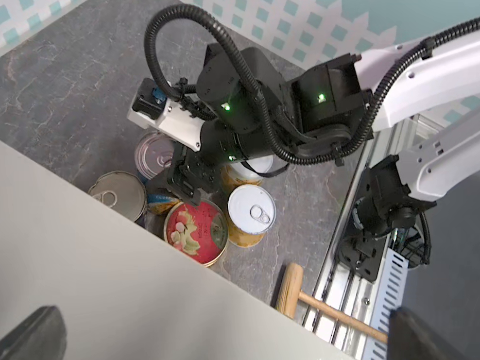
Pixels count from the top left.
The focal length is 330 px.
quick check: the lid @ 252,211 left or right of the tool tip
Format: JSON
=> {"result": "right"}
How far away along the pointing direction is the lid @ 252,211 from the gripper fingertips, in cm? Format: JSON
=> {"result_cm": 33.4}
